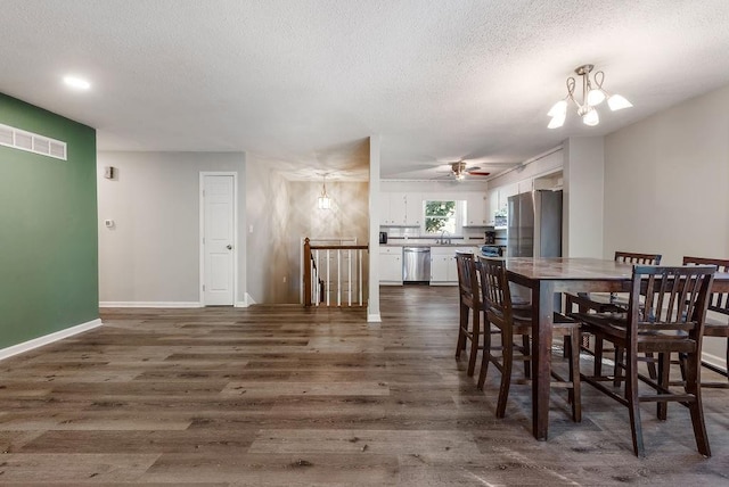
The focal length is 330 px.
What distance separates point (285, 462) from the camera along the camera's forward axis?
5.27 feet

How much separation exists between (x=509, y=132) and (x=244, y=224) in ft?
13.0

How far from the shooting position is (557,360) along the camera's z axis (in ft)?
9.56

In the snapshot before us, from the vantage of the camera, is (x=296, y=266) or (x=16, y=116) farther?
(x=296, y=266)

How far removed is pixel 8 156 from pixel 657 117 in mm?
6410

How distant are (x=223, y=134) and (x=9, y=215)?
2.20 meters

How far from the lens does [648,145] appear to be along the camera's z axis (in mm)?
3576

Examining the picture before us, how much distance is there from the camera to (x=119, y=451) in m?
1.69

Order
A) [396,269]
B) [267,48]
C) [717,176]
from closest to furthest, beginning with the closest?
[267,48]
[717,176]
[396,269]

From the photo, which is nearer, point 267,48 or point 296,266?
point 267,48

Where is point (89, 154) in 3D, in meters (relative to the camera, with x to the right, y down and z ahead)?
(-3.28, -1.07, 3.92)

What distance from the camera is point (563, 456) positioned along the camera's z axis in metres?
1.65

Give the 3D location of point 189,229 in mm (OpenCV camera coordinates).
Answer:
(-2705, -220, 5082)

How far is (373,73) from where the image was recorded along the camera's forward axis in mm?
2578

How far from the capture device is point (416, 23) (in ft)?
6.52

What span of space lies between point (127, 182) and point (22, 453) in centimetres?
433

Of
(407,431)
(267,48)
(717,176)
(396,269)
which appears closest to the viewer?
(407,431)

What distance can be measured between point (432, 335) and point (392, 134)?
247cm

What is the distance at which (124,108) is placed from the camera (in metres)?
3.32

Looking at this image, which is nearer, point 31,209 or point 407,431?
point 407,431

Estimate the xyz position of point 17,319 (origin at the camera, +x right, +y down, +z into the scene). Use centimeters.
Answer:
(-332, 72, 314)

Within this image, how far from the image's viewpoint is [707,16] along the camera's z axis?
1.91m

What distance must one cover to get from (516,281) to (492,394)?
845 millimetres
